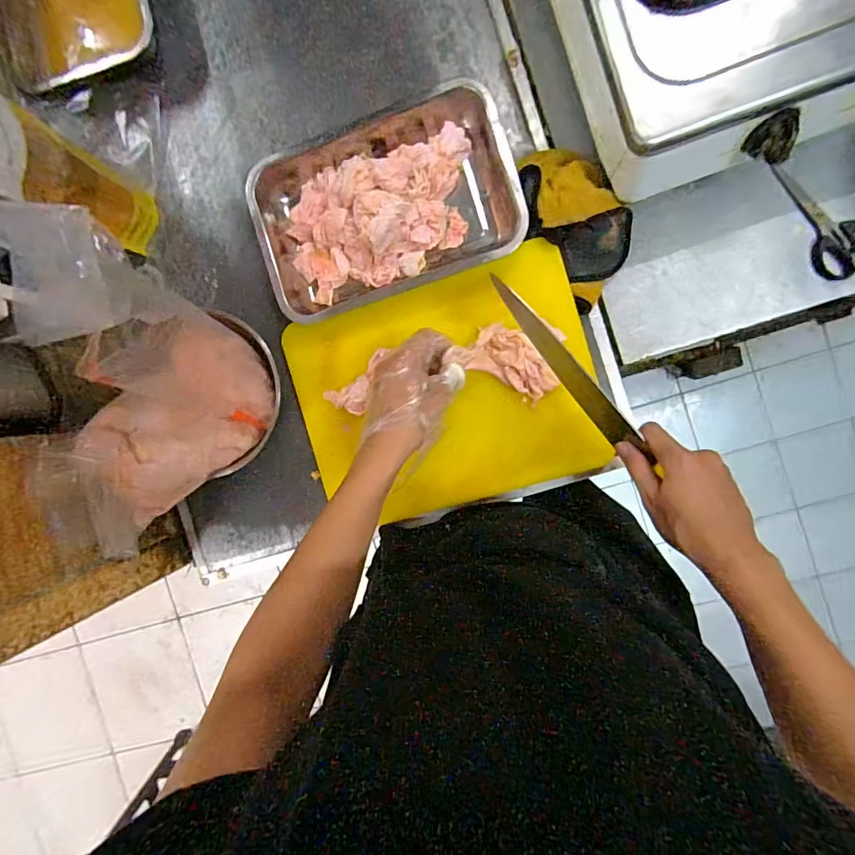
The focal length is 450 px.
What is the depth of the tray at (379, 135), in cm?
53.1
